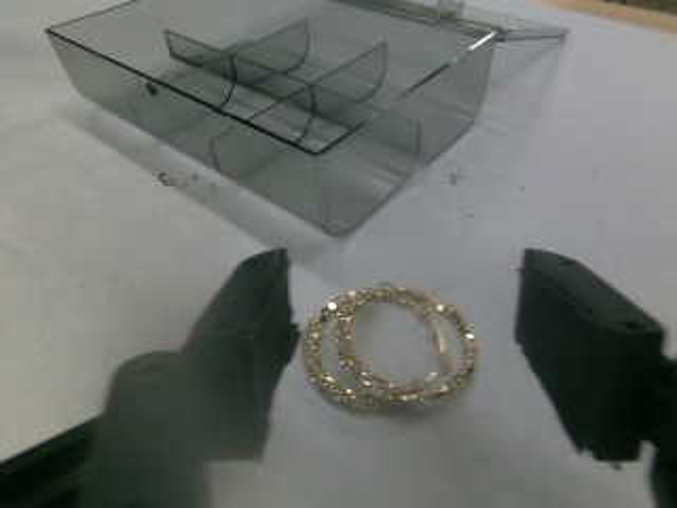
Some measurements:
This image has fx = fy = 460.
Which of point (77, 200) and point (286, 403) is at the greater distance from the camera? Point (77, 200).
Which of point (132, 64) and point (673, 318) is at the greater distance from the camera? Point (132, 64).
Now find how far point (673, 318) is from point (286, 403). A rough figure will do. 0.13 m.
